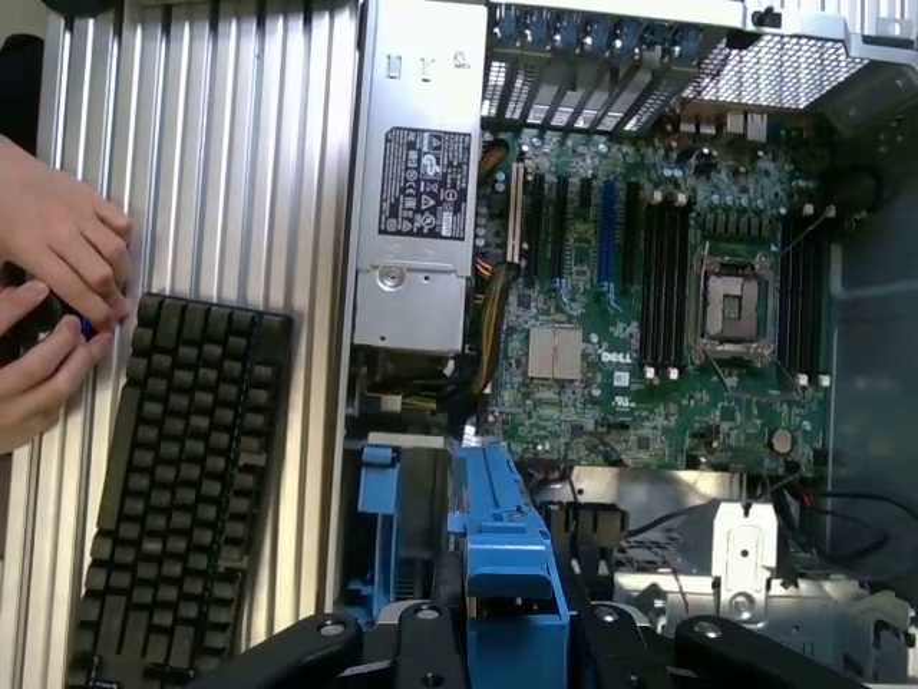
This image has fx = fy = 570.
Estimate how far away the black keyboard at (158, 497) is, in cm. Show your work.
Physical span ≈ 12.3 cm
Endpoints: (105, 486), (255, 517)
Span in the image = √((255 − 105)² + (517 − 486)²) = 153 px
Distance = focal length × physical span ÷ span in the image = 570 × 12.3 ÷ 153 = 45.8 cm
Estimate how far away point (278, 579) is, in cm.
47.0
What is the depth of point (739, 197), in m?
0.496
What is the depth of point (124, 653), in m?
0.437
